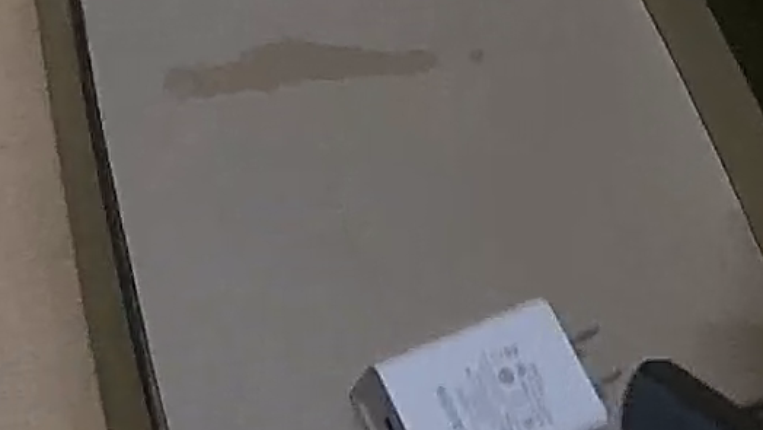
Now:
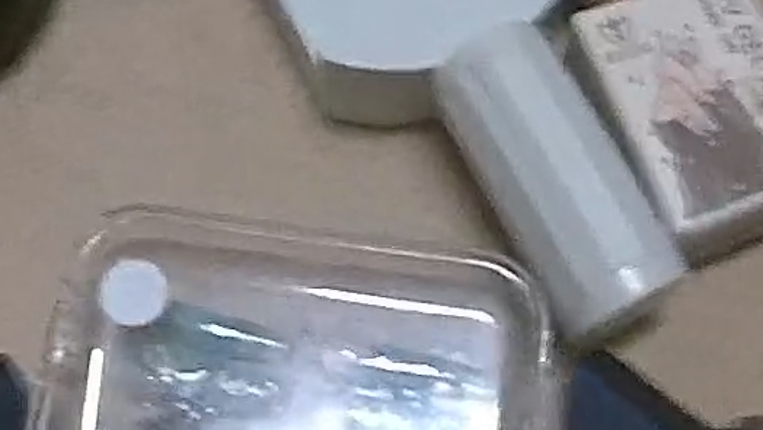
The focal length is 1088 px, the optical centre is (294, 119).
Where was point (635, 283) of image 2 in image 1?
out of view
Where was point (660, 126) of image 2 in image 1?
out of view
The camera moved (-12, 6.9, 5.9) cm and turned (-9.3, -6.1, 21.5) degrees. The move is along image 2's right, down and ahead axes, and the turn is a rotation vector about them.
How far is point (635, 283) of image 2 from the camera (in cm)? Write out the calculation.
Same point in image 1: out of view, so can't triangulate
Depth ≈ 14.6 cm
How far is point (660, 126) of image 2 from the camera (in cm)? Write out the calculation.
Same point in image 1: out of view, so can't triangulate
Depth ≈ 15.7 cm
